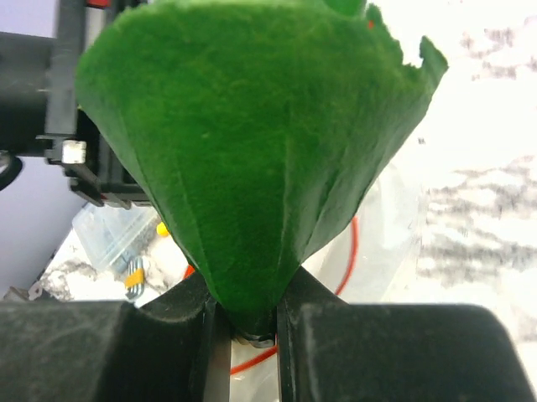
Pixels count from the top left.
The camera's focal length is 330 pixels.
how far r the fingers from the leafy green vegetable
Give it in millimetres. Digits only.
96
